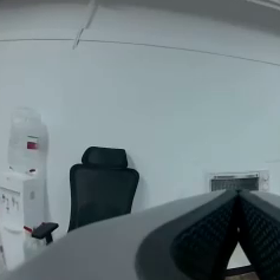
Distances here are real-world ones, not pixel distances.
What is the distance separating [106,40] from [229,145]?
1.579 m

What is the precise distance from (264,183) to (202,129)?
0.713m

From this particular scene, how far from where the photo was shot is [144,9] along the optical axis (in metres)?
1.744

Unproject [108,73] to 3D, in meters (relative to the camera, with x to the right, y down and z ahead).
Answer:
(-0.321, -0.589, 1.705)

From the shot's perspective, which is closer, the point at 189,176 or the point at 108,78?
the point at 189,176

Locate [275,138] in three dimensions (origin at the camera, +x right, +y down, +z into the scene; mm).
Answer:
(1237, 38, 1350)

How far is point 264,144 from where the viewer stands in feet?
4.501

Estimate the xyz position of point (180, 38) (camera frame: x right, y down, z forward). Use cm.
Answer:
(32.8, -101.9, 162.4)

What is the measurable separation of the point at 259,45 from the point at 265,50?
0.090 metres

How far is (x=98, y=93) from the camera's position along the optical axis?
5.576 ft

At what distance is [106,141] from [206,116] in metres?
0.875

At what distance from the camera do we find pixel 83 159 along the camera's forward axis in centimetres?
152.1

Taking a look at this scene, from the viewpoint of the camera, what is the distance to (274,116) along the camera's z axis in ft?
4.487

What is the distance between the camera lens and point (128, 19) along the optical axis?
1.755 m

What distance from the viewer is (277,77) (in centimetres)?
139.2

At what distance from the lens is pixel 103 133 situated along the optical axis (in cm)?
165.4

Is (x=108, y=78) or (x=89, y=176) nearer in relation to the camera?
(x=89, y=176)

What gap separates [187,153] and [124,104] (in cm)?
68.4

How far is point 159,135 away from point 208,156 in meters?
0.450

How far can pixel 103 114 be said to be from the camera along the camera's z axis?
5.473ft

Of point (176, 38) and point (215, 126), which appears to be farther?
point (176, 38)
